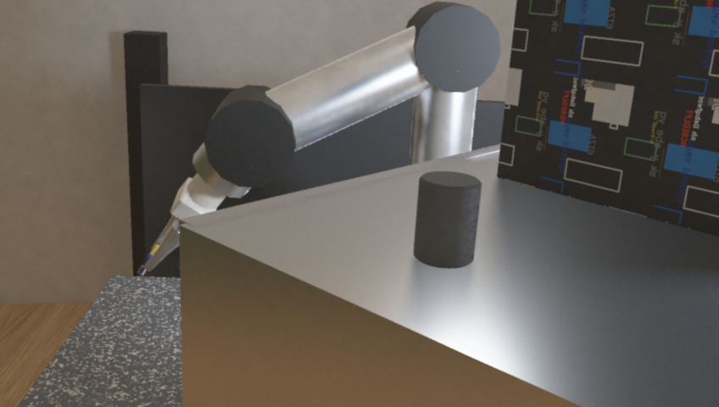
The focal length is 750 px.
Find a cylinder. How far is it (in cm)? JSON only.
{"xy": [447, 219], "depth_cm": 30.0}
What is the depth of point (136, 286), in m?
1.179
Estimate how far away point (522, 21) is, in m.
0.418
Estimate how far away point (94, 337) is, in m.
1.013
